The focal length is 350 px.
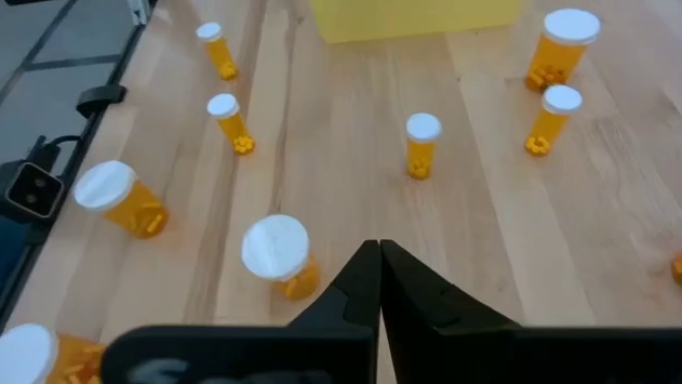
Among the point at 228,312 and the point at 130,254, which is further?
the point at 130,254

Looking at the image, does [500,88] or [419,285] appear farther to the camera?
[500,88]

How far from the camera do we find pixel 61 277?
1.027 feet

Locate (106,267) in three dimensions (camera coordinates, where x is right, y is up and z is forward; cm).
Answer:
(-21.0, -6.8, 31.2)

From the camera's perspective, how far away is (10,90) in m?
1.94

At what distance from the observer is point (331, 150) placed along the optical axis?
0.35 meters

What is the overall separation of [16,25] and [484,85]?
10.318 feet

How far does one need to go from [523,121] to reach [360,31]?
21.5 centimetres

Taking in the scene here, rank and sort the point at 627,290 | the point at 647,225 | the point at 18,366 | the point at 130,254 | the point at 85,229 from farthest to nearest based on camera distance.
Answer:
the point at 85,229
the point at 130,254
the point at 647,225
the point at 627,290
the point at 18,366

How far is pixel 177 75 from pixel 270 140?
184mm

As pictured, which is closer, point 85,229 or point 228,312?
point 228,312

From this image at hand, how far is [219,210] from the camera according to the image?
1.079ft

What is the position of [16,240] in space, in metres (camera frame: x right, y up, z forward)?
(-0.322, -0.048, 0.347)

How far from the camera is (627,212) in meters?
0.28

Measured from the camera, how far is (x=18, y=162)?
0.32m

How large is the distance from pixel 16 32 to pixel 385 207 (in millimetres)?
3056

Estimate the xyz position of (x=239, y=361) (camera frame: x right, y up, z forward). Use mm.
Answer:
(-10, -17, 36)

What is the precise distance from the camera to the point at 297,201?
323 mm

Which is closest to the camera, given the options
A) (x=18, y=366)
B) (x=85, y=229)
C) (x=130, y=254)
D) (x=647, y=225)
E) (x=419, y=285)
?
(x=419, y=285)

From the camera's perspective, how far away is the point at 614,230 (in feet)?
0.89

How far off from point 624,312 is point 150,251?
1.240ft

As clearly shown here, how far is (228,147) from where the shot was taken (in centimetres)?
36.9

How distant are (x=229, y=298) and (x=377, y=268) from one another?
0.23m
